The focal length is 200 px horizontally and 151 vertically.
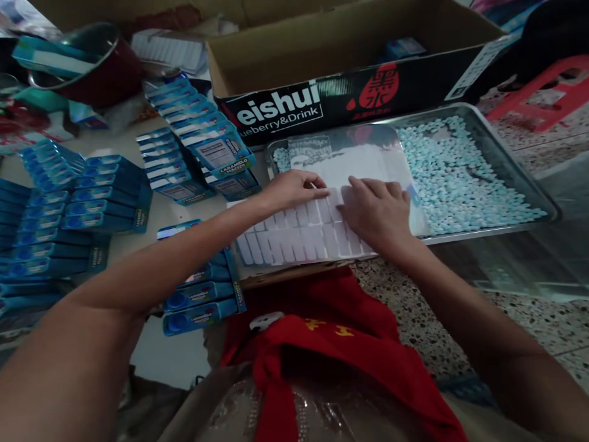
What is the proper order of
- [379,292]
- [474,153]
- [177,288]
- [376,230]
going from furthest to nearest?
1. [379,292]
2. [474,153]
3. [177,288]
4. [376,230]

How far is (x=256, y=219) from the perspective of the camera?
0.25m

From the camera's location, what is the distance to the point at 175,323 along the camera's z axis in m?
0.28

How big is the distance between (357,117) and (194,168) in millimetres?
390

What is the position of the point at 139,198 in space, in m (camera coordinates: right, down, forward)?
(-0.360, -0.069, 0.463)

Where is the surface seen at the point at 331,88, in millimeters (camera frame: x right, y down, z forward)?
(73, -339, 384)

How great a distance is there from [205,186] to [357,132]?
1.275 ft

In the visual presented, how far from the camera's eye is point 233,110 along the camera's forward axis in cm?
39.3

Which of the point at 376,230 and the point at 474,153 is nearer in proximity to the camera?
the point at 376,230

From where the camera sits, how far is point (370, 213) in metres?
0.27

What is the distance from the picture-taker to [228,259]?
37.5 centimetres

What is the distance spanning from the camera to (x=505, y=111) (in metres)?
1.36

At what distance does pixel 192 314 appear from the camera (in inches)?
10.99

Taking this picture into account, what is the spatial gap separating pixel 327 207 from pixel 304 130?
286 mm

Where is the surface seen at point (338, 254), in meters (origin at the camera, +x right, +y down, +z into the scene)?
(0.079, 0.078, 0.347)

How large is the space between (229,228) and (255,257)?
145mm

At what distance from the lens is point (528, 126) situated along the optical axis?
1.30 m

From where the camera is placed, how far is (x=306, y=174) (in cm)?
30.7

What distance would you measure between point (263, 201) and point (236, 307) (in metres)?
0.24

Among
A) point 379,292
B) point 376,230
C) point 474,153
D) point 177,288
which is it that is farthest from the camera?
point 379,292

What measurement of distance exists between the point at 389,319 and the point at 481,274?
435mm

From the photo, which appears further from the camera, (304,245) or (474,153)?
(474,153)
